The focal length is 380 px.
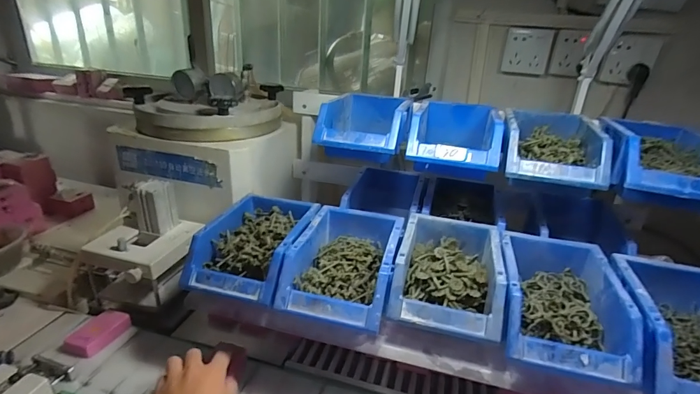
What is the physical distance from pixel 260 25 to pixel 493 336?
924mm

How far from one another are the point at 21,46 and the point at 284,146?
1.05 meters

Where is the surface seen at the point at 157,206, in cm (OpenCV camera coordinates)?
(-29.5, 1.5, 58.6)

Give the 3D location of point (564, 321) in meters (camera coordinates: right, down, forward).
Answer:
(0.243, 0.141, 0.433)

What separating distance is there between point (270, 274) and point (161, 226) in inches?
10.23

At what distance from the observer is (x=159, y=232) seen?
0.60m

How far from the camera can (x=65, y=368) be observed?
46.8 centimetres

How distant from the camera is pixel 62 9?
1.18 meters

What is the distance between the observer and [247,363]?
0.52 meters

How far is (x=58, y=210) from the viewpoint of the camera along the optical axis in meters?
0.86

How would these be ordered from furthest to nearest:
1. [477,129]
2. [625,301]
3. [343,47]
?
[343,47] → [477,129] → [625,301]

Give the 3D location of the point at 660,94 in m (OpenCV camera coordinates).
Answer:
(0.662, -0.218, 0.812)

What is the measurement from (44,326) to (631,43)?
44.63 inches

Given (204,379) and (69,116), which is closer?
(204,379)

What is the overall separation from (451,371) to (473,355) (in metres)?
0.03

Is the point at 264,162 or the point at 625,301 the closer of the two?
the point at 625,301

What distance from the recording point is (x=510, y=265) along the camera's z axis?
44.3 cm

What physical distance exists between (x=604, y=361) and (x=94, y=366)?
595mm

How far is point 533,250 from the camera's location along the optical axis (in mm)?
502

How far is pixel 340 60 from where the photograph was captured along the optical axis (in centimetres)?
117.9

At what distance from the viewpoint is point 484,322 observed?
40.7 centimetres

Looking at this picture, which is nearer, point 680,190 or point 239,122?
point 680,190

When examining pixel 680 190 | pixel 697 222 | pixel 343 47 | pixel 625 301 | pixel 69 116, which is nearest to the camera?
pixel 625 301
